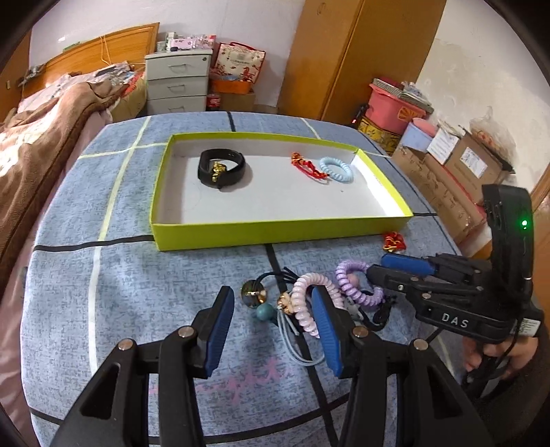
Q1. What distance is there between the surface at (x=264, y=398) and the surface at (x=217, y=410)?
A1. 32 millimeters.

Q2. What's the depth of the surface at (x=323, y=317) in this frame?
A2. 93 millimeters.

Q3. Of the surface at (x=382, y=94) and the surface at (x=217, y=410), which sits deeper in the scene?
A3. The surface at (x=382, y=94).

